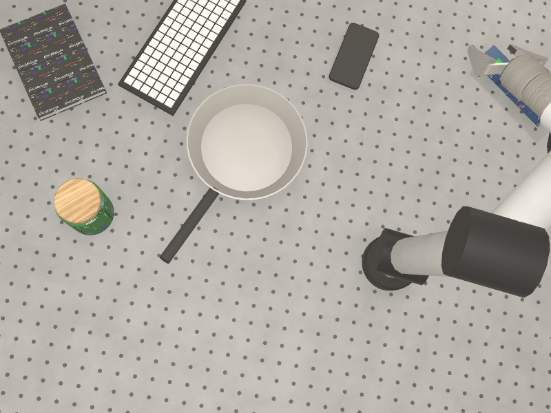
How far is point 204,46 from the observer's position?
1335 millimetres

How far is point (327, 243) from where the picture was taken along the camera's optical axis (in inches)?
50.50

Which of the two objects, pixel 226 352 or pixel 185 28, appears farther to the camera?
pixel 185 28

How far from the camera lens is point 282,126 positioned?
132.2cm

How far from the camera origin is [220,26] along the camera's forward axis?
4.419 ft

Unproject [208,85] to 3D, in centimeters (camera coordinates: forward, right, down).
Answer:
(133.3, -14.0, -25.2)

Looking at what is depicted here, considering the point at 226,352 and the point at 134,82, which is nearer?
the point at 226,352

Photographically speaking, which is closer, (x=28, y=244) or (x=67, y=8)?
(x=28, y=244)

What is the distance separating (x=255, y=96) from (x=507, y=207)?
68.5cm

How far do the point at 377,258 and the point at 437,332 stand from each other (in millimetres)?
222

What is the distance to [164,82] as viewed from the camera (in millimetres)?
1310

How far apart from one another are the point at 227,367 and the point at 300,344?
0.147 m

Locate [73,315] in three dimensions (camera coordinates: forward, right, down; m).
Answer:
(1.221, -0.385, 0.208)

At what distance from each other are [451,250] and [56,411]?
0.822 metres

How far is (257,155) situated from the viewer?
1.306 meters

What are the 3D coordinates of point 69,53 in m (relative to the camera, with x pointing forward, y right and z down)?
(1.309, -0.422, -0.313)

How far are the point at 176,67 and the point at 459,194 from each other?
25.23 inches

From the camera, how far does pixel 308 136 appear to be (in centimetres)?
132.6

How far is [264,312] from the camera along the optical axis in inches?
49.06

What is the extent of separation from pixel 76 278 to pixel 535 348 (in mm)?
911

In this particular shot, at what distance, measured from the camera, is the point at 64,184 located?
3.749 feet
